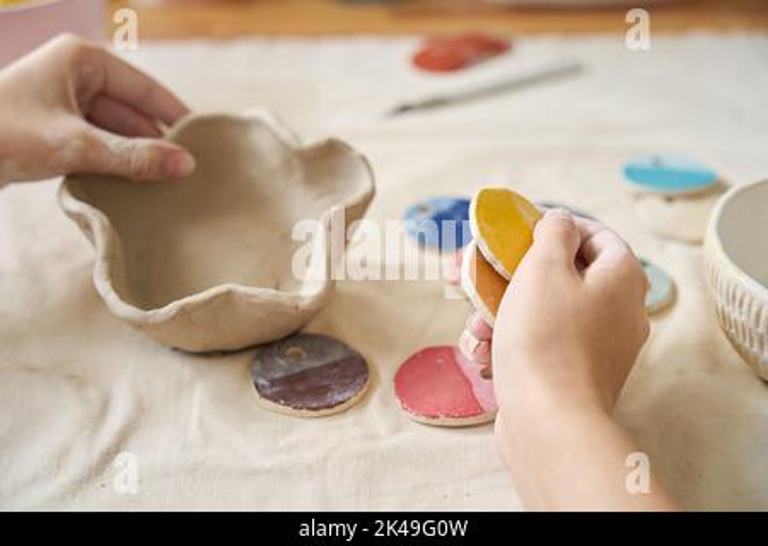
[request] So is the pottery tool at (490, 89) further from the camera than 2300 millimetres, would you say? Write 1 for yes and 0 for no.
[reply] 0
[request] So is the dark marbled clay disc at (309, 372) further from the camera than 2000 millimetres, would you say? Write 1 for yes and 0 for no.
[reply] 0
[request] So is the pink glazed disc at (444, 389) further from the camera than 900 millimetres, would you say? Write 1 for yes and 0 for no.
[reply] 0
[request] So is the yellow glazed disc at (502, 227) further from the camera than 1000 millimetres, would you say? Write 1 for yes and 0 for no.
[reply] 0
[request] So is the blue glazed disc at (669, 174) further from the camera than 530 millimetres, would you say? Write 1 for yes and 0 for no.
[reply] 1
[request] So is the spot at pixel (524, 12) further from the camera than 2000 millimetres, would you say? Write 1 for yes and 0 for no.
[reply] 0
